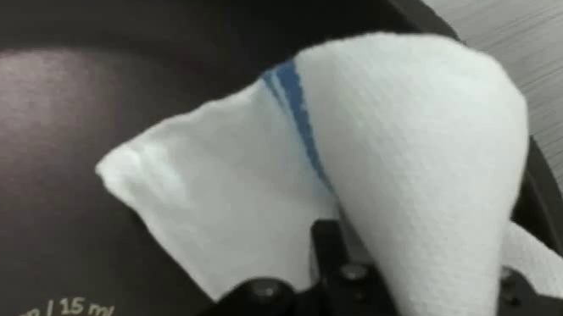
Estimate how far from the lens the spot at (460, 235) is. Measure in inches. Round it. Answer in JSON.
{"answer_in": 5}
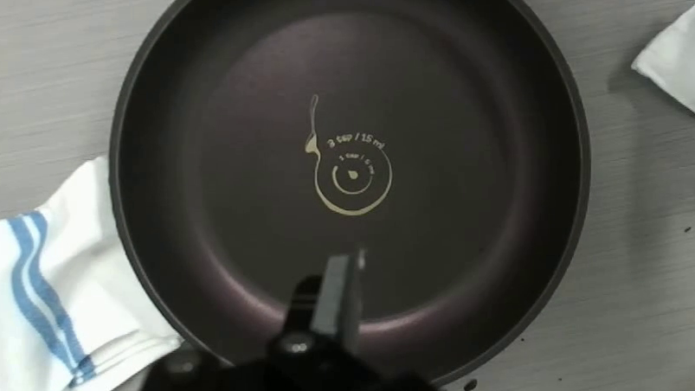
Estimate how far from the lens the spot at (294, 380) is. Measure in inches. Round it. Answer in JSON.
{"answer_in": 4}
